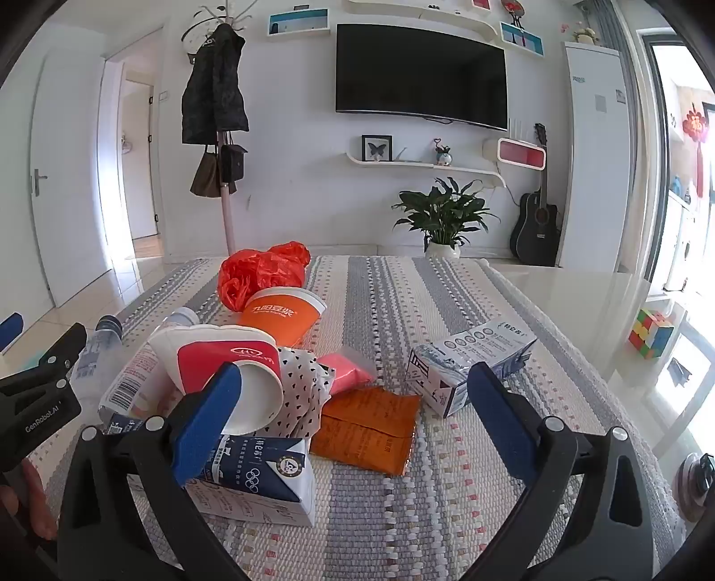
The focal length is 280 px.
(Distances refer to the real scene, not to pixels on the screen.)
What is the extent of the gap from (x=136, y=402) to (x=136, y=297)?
0.342 meters

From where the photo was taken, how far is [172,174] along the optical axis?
1495 mm

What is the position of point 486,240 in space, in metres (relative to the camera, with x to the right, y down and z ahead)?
(0.900, -0.357, 1.750)

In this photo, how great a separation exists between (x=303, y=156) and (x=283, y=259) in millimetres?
1427

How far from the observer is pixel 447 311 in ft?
1.187

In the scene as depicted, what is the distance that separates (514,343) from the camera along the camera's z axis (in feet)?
0.761

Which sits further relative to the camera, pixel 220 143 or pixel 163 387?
pixel 220 143

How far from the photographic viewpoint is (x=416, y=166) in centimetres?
152.6

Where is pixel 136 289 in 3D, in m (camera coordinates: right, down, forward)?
(-1.460, -0.014, 1.388)

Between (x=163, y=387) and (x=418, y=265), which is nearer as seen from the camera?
(x=163, y=387)

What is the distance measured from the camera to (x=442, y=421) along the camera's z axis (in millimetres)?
199

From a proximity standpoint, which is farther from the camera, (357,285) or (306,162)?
(306,162)

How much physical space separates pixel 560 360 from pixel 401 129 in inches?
62.95

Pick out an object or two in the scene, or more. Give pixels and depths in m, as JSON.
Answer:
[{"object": "orange packet", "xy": [371, 429], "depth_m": 0.187}, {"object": "blue-and-white milk carton", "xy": [255, 483], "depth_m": 0.100}]

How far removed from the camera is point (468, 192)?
159.0cm

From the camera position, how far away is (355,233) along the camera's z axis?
1.737 m

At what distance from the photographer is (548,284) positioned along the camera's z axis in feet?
1.502

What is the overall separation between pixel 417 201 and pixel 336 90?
81.4cm
